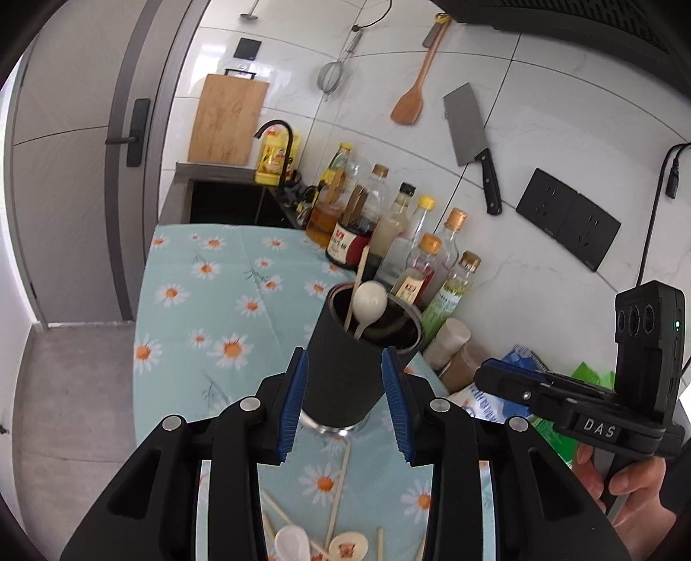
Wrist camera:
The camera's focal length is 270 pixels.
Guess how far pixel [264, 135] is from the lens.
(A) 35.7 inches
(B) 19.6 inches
(A) 35.7 inches
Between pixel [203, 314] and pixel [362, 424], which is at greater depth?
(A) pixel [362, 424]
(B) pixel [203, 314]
(B) pixel [203, 314]
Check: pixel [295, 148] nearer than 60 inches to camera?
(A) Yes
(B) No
(A) Yes
